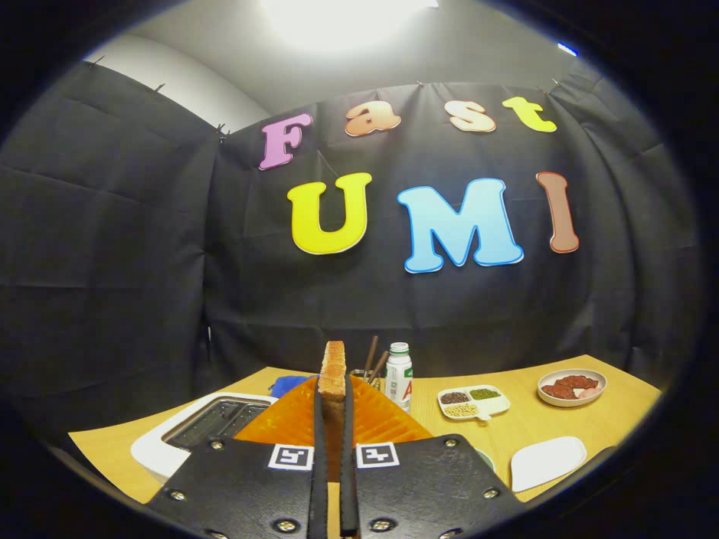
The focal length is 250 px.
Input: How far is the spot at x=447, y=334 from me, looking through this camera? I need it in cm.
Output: 64.5
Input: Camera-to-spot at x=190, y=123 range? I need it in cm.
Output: 75.0
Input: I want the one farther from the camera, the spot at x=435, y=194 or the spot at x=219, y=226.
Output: spot at x=219, y=226
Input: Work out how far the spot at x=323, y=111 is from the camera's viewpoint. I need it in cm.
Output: 85.3
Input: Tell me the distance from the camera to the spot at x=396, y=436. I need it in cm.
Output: 7.6
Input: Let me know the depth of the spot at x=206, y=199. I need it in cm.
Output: 91.0
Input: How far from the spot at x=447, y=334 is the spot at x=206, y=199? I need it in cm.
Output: 109.9
